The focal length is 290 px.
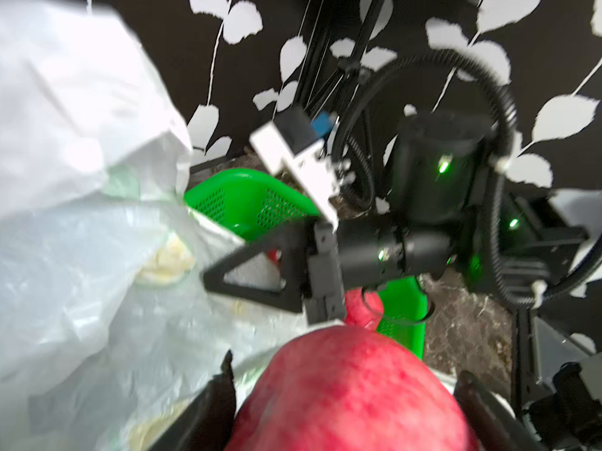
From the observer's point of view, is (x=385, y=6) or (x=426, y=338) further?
(x=385, y=6)

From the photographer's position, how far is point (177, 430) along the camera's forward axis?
2.82 inches

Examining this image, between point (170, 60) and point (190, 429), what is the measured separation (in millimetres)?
516

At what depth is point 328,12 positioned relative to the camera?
2.147 ft

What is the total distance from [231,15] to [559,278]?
1.851 ft

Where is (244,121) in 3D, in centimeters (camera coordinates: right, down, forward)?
(-12.7, -22.6, 68.7)

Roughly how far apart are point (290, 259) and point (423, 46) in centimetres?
59.1

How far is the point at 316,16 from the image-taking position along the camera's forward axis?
65.7 centimetres

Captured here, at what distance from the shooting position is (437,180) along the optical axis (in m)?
0.177

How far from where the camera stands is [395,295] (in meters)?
0.470

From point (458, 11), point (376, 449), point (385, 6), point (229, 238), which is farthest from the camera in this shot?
point (385, 6)

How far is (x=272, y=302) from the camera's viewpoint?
0.740 feet

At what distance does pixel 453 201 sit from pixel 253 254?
0.493 ft

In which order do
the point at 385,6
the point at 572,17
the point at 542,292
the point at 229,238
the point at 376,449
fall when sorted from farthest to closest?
the point at 385,6
the point at 572,17
the point at 229,238
the point at 542,292
the point at 376,449

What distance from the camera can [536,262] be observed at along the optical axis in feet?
0.647

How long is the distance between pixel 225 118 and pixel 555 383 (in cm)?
74.1

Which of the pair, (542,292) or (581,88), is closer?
(542,292)

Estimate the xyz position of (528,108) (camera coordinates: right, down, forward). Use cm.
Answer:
(45.3, -21.8, 51.6)

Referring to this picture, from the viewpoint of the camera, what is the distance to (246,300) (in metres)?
0.232

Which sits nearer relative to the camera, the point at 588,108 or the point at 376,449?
the point at 376,449

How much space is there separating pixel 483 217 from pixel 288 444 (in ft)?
0.570

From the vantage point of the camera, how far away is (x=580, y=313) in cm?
60.0

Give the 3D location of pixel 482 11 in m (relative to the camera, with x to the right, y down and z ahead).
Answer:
(0.345, -0.381, 0.501)
